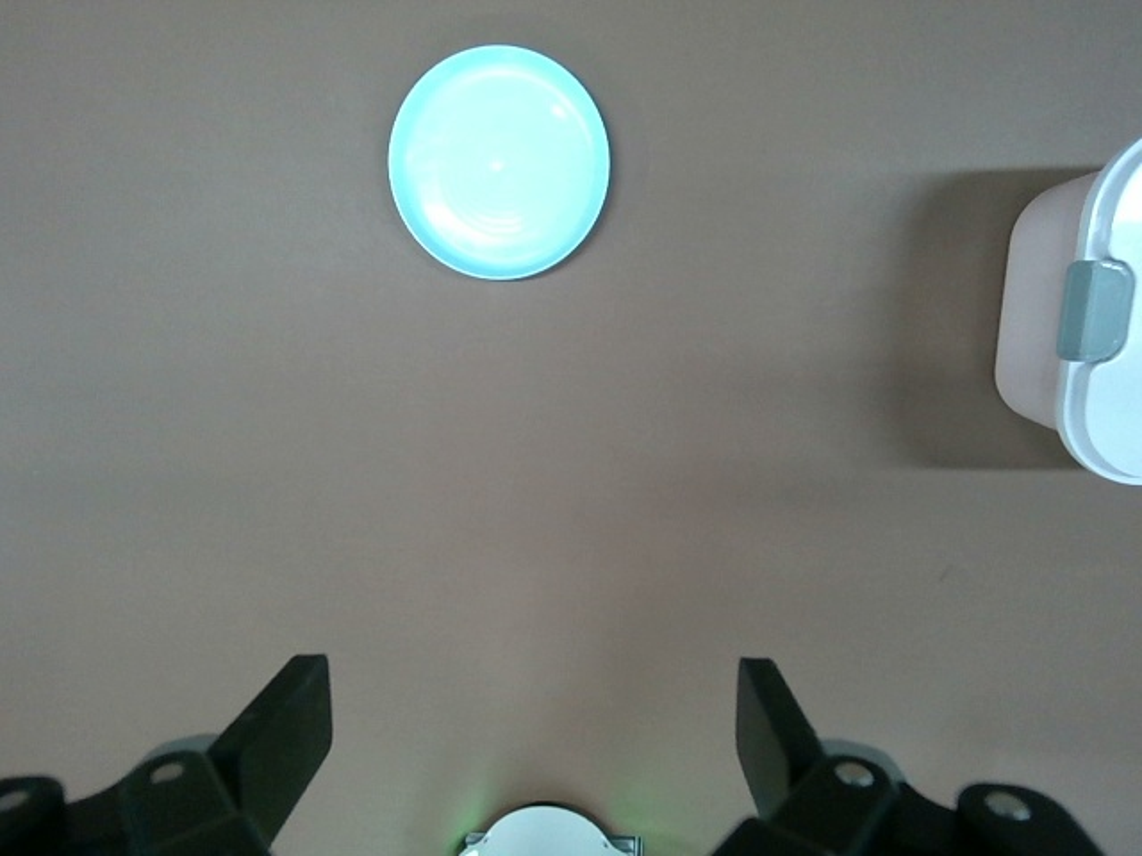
How wide does the blue plate at pixel (496, 147) measure, in cm? ~18.4 cm
Could you estimate how far the blue plate at pixel (496, 147) is from the camera, in cm? ~58.0 cm
